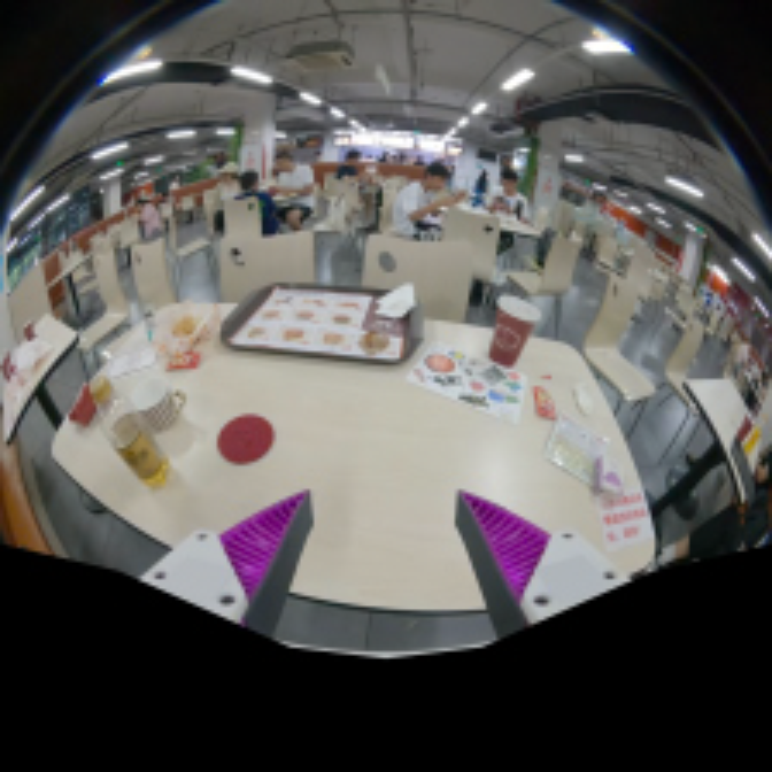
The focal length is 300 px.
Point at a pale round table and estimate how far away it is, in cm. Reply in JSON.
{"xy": [363, 449], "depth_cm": 41.2}
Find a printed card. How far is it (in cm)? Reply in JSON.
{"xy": [463, 380], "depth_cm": 53.9}
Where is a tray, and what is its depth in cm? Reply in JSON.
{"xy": [318, 325], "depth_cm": 62.2}
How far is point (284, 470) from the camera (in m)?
0.37
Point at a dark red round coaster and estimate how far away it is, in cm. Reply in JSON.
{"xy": [246, 439], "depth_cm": 39.8}
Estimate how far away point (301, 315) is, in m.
0.65
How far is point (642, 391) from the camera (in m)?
1.07
